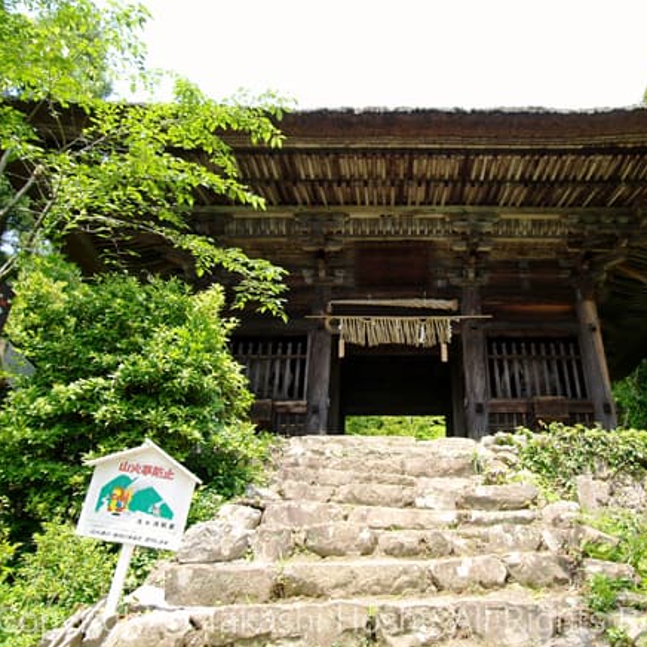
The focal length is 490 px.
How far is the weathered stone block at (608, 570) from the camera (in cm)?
325.4
